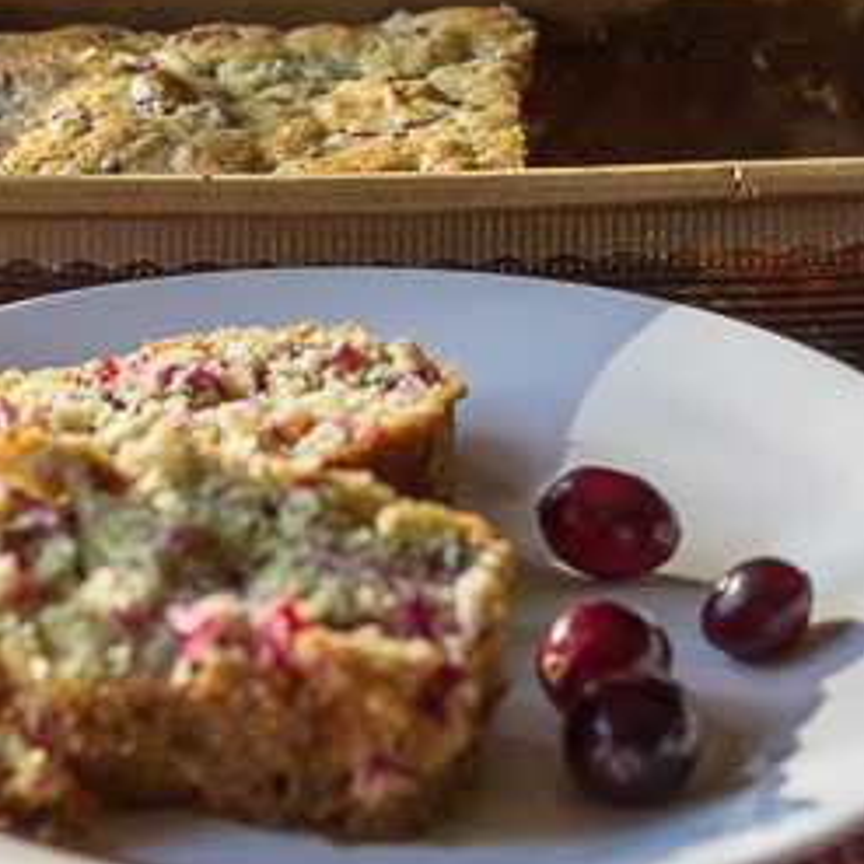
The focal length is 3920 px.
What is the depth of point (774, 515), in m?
0.571
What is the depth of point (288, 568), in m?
0.511
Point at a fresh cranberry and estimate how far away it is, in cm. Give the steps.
Location: (631, 739)
Opposite edges: (568, 760), (697, 715)
Apparent span = √((697 − 568)² + (760 − 715)²) = 137 px
Real span ≈ 1.8 cm
Depth = focal length × real span / apparent span = 3920 × 1.8 / 137 = 51.5 cm
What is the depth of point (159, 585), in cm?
50.8
